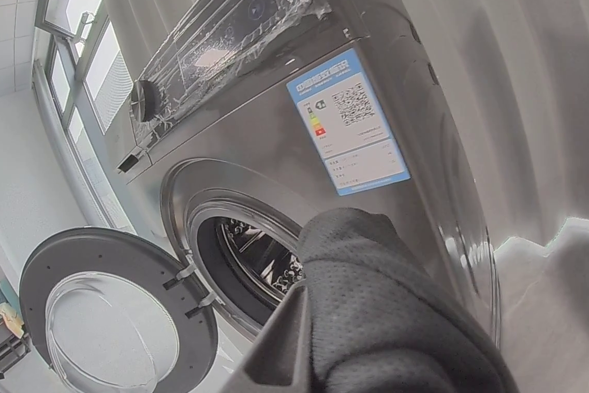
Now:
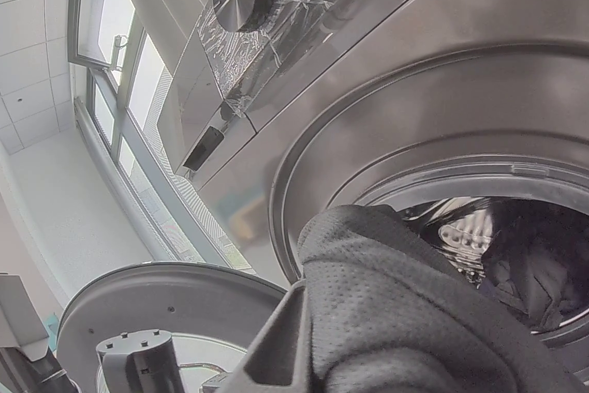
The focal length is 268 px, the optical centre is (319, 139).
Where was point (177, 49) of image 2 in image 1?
[134, 45]
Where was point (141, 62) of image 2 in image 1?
[103, 41]
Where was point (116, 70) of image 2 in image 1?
[79, 42]
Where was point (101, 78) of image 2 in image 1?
[63, 47]
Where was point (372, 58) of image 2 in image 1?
[190, 148]
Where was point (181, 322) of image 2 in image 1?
[106, 264]
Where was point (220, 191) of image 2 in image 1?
[138, 186]
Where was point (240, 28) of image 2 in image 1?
[141, 120]
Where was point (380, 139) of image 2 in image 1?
[200, 180]
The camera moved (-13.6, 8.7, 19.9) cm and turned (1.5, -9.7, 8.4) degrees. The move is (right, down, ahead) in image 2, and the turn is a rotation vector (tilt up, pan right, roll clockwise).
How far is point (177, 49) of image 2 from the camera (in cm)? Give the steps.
Same point in image 1: (134, 45)
Lens distortion: too large to triangulate
Depth by eye ~ 106.0 cm
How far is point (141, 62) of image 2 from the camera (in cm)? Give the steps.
Same point in image 1: (103, 41)
Lens distortion: too large to triangulate
Depth by eye ~ 185.3 cm
